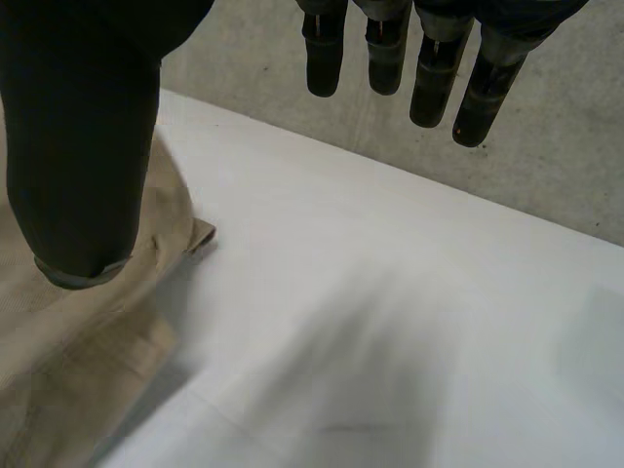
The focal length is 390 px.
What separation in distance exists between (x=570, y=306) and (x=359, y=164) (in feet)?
1.22

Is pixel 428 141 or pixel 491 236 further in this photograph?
pixel 428 141

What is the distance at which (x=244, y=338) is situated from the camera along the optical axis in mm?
250

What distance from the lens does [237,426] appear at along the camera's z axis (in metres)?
0.20

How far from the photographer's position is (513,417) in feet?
0.77

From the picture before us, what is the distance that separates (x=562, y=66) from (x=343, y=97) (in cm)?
32.5

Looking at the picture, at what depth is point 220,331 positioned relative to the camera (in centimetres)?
25.2

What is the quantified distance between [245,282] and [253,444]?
0.13m

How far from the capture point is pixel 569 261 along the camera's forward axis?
1.501 ft

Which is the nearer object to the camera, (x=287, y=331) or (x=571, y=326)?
(x=287, y=331)

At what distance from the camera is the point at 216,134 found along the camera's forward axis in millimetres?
636

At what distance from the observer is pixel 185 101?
0.80m

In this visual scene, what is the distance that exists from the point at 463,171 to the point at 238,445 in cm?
55.5

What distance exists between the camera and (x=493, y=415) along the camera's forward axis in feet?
0.77

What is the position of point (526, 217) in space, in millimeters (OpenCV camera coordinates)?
(328, -19, 574)

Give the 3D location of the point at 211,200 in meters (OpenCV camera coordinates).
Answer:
(-0.104, -0.033, 0.411)

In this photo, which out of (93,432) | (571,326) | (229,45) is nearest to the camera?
(93,432)

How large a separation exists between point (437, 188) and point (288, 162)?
242 millimetres

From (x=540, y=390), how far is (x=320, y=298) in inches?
6.47

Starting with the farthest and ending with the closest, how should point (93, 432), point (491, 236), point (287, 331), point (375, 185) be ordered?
point (375, 185) → point (491, 236) → point (287, 331) → point (93, 432)

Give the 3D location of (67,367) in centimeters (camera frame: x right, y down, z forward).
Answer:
(-13.0, 7.4, 20.5)

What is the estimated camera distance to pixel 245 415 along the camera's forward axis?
203 mm

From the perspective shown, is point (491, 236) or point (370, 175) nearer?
point (491, 236)
